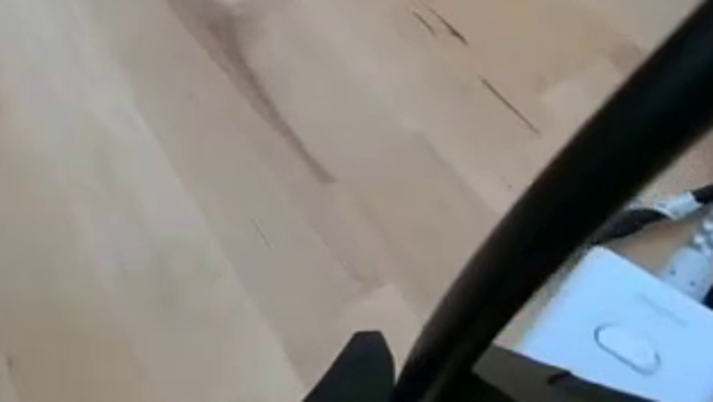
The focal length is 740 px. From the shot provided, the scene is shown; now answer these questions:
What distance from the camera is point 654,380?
190 mm

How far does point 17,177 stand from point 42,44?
72 millimetres

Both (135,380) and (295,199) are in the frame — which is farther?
(295,199)

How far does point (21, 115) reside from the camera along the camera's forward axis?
1.038 feet

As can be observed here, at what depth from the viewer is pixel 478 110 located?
0.943ft

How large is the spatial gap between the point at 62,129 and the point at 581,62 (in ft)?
0.70

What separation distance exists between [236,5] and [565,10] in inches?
5.55

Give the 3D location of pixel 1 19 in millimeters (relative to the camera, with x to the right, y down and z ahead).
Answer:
(-171, -87, 349)

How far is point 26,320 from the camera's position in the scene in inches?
10.46

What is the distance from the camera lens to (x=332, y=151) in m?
0.29

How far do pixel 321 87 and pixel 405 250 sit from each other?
0.08 m

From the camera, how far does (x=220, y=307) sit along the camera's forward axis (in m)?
0.26

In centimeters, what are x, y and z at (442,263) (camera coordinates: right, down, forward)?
(2.9, 2.2, 25.7)

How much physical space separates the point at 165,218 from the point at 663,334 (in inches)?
6.99

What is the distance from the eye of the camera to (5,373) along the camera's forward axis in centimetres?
25.6

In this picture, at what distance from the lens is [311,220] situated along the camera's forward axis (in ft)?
0.89

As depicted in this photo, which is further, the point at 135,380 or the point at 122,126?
the point at 122,126

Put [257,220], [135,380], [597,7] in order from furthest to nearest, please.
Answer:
[597,7] → [257,220] → [135,380]

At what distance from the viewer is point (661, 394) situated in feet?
0.62

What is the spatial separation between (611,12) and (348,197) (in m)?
0.13

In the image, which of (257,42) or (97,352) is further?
(257,42)

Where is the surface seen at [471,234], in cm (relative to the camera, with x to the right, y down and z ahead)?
(4.0, 1.2, 26.1)

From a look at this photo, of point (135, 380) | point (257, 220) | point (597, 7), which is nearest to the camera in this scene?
point (135, 380)
